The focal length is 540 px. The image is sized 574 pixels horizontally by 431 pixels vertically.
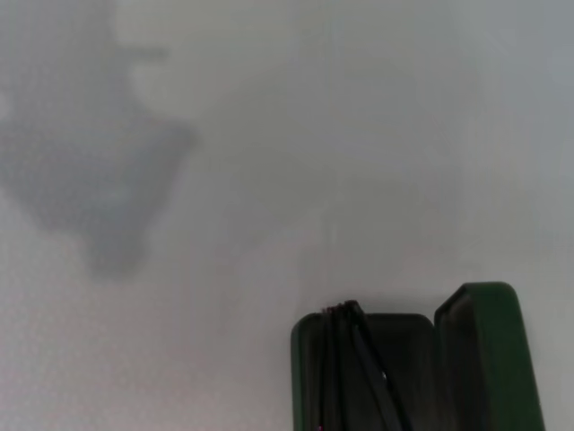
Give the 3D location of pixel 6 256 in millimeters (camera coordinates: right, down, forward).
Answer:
(-114, 16, 218)

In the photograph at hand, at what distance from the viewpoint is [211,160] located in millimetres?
252

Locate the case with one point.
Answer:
(493, 359)

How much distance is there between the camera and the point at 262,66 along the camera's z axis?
275mm

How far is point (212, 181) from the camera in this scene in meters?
0.248

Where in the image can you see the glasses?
(375, 373)

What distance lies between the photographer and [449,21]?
12.39 inches

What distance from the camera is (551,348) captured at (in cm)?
26.5

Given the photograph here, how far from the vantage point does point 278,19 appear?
0.929 ft

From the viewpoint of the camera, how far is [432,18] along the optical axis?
12.25 inches

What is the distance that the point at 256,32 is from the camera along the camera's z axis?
0.916 feet
